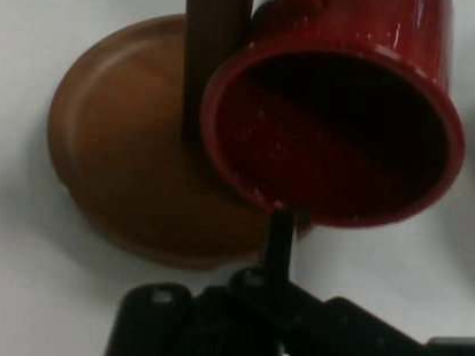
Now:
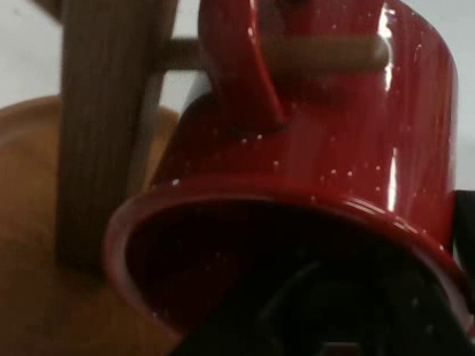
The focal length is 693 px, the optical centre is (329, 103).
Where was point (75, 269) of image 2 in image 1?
[199, 143]
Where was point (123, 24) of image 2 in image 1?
out of view
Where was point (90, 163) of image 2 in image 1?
[211, 30]
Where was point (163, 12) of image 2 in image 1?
out of view
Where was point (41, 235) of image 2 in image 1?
[168, 123]
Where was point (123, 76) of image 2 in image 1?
out of view
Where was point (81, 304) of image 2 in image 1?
[208, 169]
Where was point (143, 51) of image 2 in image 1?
out of view
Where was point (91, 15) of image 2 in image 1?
out of view
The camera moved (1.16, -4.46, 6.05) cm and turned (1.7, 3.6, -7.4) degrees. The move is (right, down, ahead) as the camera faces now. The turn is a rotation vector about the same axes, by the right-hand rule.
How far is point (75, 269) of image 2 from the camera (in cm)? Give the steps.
Match in image 1: (199, 143)
Lens distortion: small
Without the rotation = (199, 143) rotated by (-1.7, -3.6, 7.4) degrees = (148, 144)
Shift in y = 144 - 269 = -125 px
Pixels from centre = 144 - 103 = 41 px
Depth = (focal length · move down - pixels from centre · move ahead) / shift = (693 · (-4.46) - 41 · 6.05) / (-125) = (-3090.78 - 248.05) / (-125) = -3338.83 / (-125) = 26.7 cm
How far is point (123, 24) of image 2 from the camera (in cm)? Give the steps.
Match in image 1: out of view, so can't triangulate
Depth ≈ 16.1 cm
